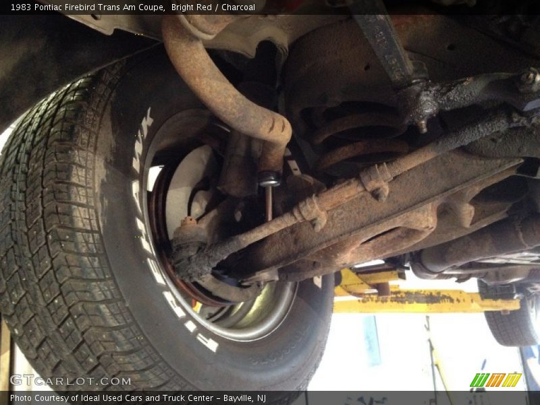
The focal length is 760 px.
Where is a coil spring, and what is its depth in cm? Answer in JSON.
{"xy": [364, 144], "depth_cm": 115.2}
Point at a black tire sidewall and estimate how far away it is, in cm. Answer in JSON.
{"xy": [143, 273], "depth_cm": 101.2}
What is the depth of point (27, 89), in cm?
96.0
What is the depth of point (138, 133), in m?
1.04
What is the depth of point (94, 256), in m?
0.96
